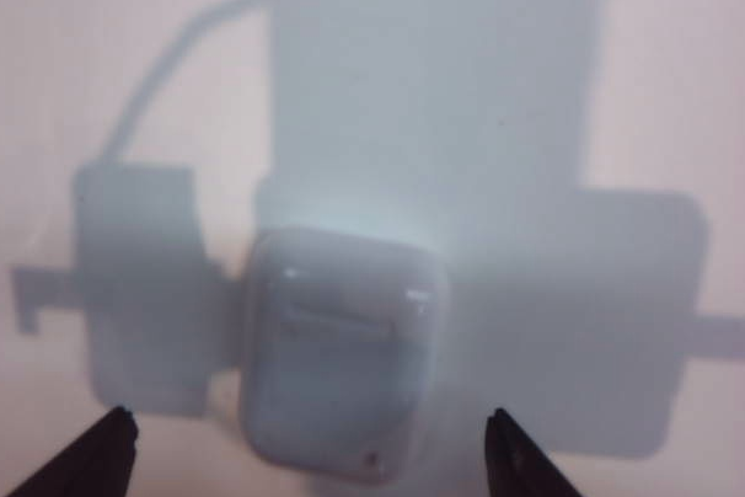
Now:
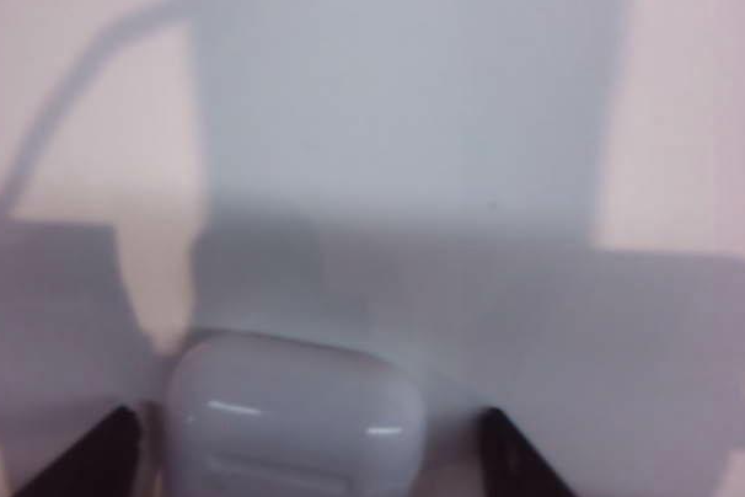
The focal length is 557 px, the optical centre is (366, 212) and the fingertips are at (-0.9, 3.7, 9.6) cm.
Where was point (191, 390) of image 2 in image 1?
[270, 262]
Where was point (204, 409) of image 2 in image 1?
[281, 275]
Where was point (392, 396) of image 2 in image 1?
[419, 268]
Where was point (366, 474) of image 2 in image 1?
[406, 320]
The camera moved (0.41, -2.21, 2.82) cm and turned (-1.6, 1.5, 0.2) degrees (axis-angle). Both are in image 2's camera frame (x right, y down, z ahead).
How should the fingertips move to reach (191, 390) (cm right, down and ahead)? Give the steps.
Match in image 1: (270, 262)
Lens distortion: small
Corrected for the turn = (270, 262) rotated by (1.6, -1.5, -0.2) degrees = (255, 247)
Parallax in y = 247 - 390 = -143 px
Pixels from centre = 247 - 212 = 35 px
Depth = (focal length × move down - pixels from centre × move ahead) / parallax = (557 × (-2.21) - 35 × 2.82) / (-143) = (-1230.97 - 98.7) / (-143) = -1329.67 / (-143) = 9.3 cm
Right of the camera = (x - centre x) × depth / focal length = (191 - 366) × 9.3 / 557 = -2.9 cm
Down from the camera = (y - centre y) × depth / focal length = (390 - 212) × 9.3 / 557 = 3.0 cm
From the fingertips = (right, down, depth) - fingertips = (-2.9, 3.0, 9.3) - (-0.9, 3.7, 9.6) = (-2.0, -0.7, -0.3) cm
If I closed now, would that point be between the fingertips? maybe
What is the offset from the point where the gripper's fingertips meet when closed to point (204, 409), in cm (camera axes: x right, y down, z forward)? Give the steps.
Match in image 1: (281, 275)
Lens distortion: small
Corrected for the turn = (281, 275) rotated by (1.6, -1.5, -0.2) degrees = (266, 260)
Parallax in y = 260 - 409 = -149 px
Pixels from centre = 260 - 212 = 48 px
Depth = (focal length × move down - pixels from centre × move ahead) / parallax = (557 × (-2.21) - 48 × 2.82) / (-149) = (-1230.97 - 135.36) / (-149) = -1366.33 / (-149) = 9.2 cm
Right of the camera = (x - centre x) × depth / focal length = (204 - 366) × 9.2 / 557 = -2.7 cm
Down from the camera = (y - centre y) × depth / focal length = (409 - 212) × 9.2 / 557 = 3.3 cm
From the fingertips = (right, down, depth) - fingertips = (-2.7, 3.3, 9.2) - (-0.9, 3.7, 9.6) = (-1.8, -0.4, -0.4) cm
If I closed now, would that point be between the fingertips? yes
